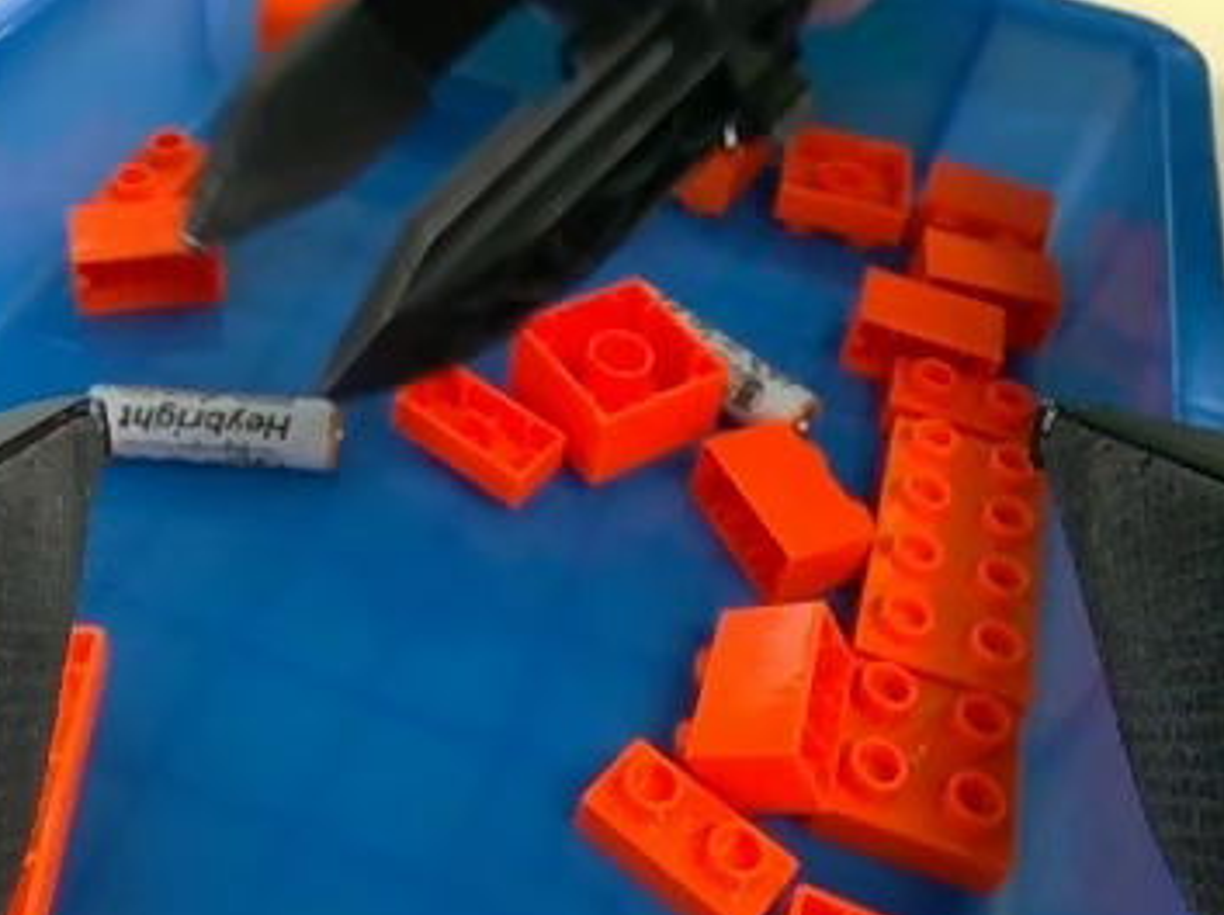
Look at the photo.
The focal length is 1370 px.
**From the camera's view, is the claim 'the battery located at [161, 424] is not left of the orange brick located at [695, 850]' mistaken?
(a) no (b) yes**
(b) yes

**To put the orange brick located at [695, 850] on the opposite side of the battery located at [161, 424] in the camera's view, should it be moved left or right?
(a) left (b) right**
(a) left

